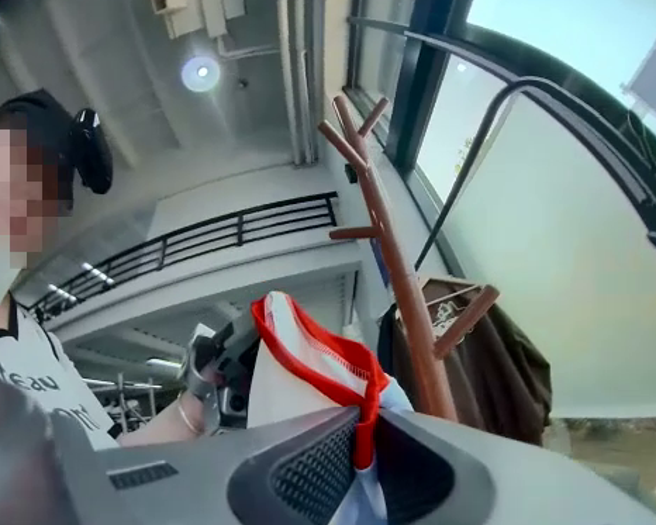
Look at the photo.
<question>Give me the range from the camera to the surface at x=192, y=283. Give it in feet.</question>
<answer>approx. 7.9 feet</answer>
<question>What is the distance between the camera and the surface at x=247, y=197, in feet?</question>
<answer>approx. 11.3 feet</answer>
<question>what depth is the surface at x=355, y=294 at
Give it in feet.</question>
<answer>approx. 10.6 feet</answer>
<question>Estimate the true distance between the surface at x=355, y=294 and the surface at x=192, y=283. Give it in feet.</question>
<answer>approx. 7.2 feet</answer>
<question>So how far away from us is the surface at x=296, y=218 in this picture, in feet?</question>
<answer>approx. 10.0 feet</answer>
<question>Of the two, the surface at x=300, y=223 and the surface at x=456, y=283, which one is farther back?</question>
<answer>the surface at x=300, y=223</answer>
